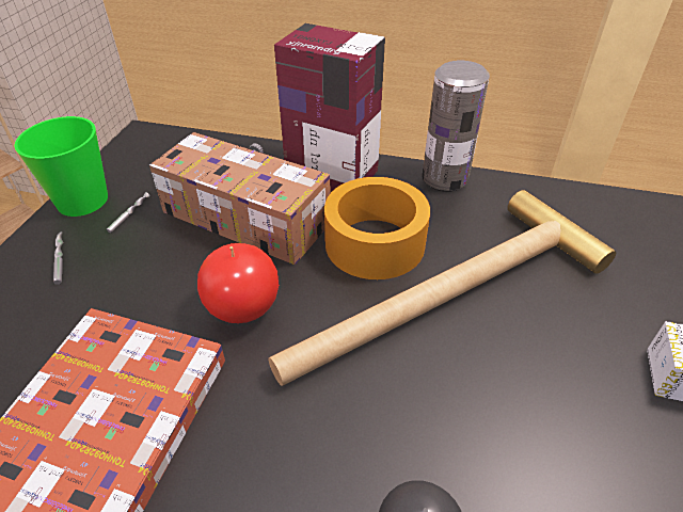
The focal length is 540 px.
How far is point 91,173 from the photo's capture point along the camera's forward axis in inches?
22.41

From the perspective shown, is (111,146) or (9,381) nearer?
(9,381)

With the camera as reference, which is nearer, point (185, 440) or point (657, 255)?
point (185, 440)

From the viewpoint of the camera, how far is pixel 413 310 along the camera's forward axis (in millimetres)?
471

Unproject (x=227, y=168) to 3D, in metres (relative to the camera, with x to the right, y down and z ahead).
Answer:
(-0.117, -0.091, 0.547)

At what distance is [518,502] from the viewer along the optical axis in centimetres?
37.5

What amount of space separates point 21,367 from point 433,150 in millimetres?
456

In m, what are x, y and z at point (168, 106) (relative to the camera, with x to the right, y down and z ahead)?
(-0.813, -0.704, 2.468)

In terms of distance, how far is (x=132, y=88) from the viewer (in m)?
2.606

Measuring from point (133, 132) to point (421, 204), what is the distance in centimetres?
42.9

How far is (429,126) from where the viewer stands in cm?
58.6

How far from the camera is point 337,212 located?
522 mm

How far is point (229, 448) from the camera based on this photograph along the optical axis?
1.306ft

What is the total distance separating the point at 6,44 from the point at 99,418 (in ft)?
5.556

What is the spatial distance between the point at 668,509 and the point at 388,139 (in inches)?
77.78

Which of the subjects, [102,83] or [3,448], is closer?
[3,448]

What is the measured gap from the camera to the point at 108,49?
6.799ft
